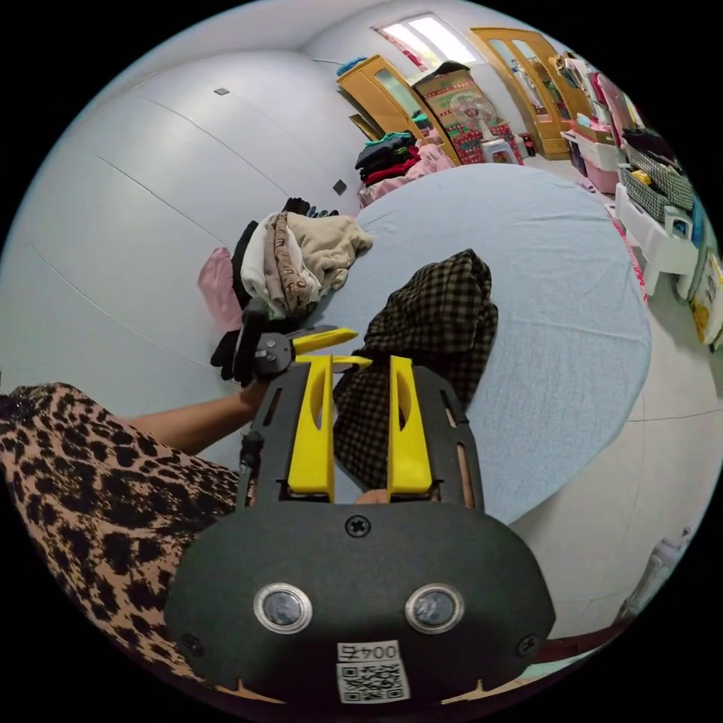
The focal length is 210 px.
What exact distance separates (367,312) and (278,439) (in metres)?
0.537

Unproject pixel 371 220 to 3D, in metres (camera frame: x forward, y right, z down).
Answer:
(0.856, 0.051, -0.694)

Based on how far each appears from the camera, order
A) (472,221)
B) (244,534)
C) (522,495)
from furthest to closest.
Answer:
1. (472,221)
2. (522,495)
3. (244,534)

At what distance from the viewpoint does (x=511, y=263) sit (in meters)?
0.347

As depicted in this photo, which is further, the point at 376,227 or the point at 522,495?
the point at 376,227

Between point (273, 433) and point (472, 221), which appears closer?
point (273, 433)

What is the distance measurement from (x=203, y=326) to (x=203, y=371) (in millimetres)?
221

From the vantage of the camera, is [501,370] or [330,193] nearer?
[501,370]

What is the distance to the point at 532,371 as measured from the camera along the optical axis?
0.265 meters

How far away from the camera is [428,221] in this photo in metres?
0.586

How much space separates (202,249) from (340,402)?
3.410ft

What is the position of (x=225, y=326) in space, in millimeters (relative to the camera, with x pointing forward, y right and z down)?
(668, -498, -147)

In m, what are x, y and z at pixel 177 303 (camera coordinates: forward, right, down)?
(0.726, -0.858, -0.295)

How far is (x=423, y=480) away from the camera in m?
0.063

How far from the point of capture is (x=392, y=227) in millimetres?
707

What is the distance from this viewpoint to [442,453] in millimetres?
70

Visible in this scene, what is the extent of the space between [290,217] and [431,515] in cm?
93.9

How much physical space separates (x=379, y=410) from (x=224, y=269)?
2.318 feet

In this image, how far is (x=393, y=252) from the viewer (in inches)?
24.55

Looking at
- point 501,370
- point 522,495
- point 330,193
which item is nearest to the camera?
point 522,495

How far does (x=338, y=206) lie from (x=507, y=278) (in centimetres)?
155.2

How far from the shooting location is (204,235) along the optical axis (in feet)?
2.471

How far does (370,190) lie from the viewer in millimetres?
1318
